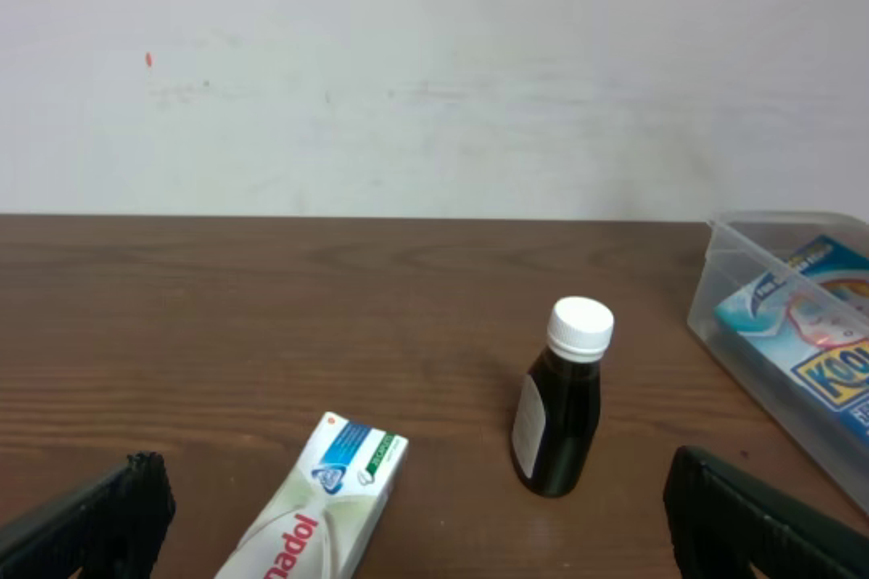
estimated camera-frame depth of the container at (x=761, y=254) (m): 0.351
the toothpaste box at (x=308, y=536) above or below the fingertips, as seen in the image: below
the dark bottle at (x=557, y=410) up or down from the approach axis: down
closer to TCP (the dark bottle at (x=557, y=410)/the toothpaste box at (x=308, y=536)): toothpaste box
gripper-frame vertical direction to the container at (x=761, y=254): down
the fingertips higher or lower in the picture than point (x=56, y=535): higher
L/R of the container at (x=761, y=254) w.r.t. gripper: right
